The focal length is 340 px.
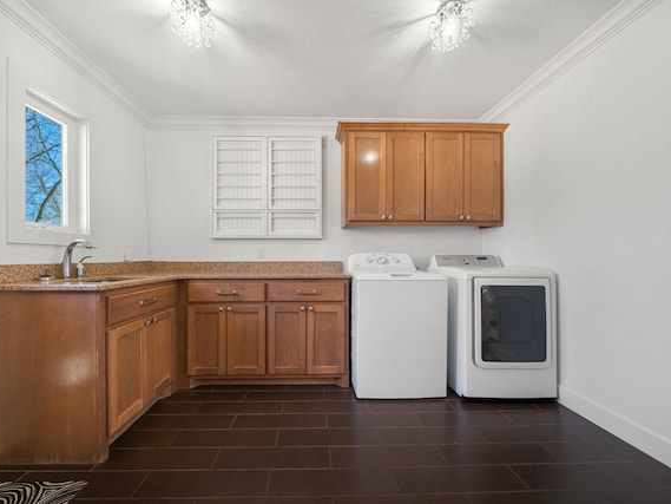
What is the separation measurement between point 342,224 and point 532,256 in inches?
64.0

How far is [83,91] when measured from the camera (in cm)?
232

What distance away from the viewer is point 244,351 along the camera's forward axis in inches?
105

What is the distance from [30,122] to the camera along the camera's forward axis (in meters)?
1.98

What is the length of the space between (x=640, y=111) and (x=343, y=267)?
2.34 metres

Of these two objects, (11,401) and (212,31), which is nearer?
(11,401)

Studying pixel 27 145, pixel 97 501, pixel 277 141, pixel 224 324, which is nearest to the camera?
pixel 97 501

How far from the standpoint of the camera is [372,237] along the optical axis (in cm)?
340

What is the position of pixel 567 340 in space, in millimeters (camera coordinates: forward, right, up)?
(2395, 1585, -605)

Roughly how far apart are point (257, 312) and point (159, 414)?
3.09 feet

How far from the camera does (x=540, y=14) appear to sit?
1939 mm

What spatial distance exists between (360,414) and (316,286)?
0.98 m

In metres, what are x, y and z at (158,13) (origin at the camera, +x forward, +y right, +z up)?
(1.84, -0.98, 1.32)

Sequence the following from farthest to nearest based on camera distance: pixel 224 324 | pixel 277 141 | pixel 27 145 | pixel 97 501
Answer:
pixel 277 141
pixel 224 324
pixel 27 145
pixel 97 501

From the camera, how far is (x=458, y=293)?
2.60 meters

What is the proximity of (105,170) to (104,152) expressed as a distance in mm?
136

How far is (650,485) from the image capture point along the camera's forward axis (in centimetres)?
160

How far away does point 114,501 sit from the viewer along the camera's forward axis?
1412 mm

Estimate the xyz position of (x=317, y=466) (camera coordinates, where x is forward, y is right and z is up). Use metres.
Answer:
(1.68, -0.09, -1.06)

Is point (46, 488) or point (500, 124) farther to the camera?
point (500, 124)

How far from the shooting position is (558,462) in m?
1.77

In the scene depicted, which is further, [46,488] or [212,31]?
[212,31]

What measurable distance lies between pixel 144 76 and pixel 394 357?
2795 mm
